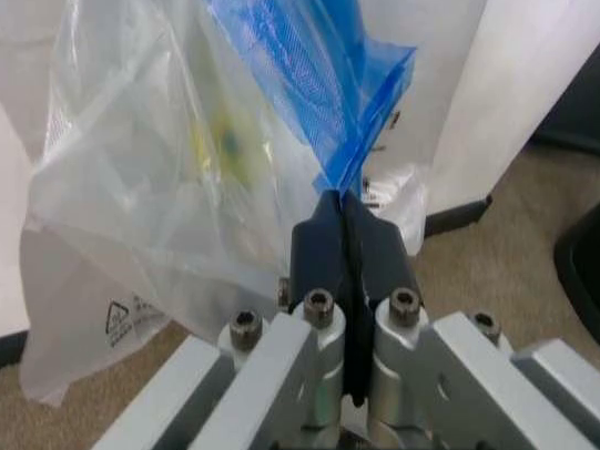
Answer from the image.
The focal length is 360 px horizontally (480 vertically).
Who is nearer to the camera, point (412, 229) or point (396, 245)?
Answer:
point (396, 245)
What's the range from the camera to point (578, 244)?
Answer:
roughly 65.7 cm
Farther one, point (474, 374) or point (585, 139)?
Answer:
point (585, 139)
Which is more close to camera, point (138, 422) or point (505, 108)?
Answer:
point (138, 422)
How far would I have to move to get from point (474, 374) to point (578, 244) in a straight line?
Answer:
roughly 76.9 cm
